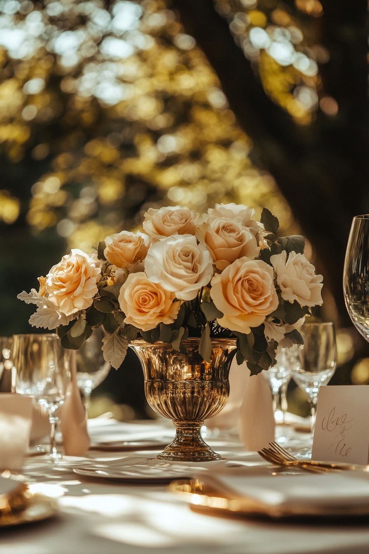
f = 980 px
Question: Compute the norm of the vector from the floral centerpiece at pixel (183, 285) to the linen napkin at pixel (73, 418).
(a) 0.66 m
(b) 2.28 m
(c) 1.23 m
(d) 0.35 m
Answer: (d)

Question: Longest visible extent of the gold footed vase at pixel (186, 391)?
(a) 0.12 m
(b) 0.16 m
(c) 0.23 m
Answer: (b)

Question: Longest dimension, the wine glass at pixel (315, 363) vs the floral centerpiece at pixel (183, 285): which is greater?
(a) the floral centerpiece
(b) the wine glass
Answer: (a)

